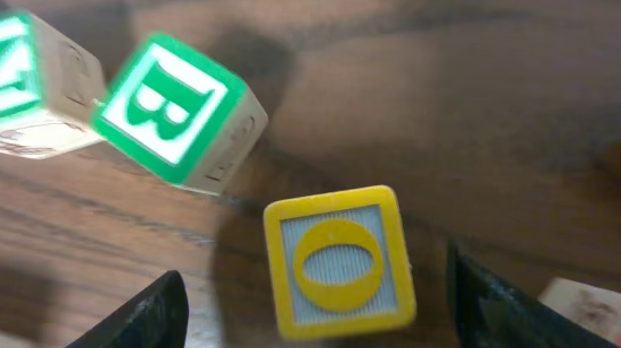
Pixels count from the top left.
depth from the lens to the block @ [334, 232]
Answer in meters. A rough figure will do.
approximately 0.08 m
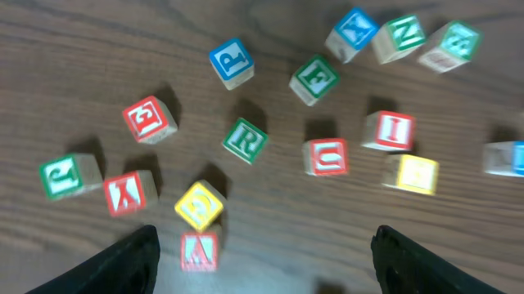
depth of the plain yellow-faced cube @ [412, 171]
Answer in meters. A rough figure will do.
approximately 0.23 m
